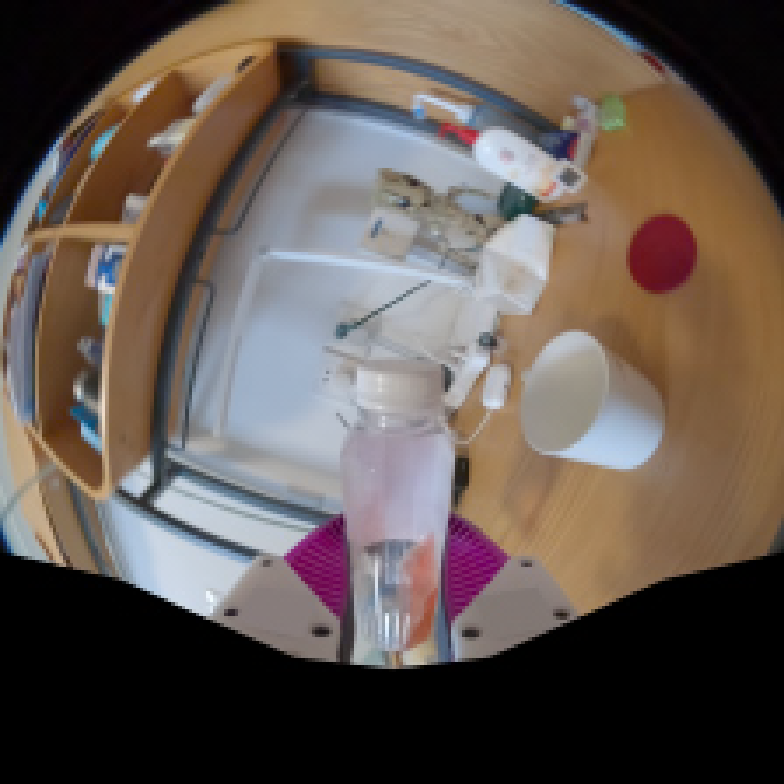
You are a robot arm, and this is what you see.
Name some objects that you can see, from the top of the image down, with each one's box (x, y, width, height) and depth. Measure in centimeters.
white plastic bottle: [441, 122, 147, 81], 28.9 cm
green object: [497, 182, 42, 38], 39.6 cm
white cup: [522, 332, 143, 137], 17.6 cm
white power adapter: [483, 364, 28, 46], 36.6 cm

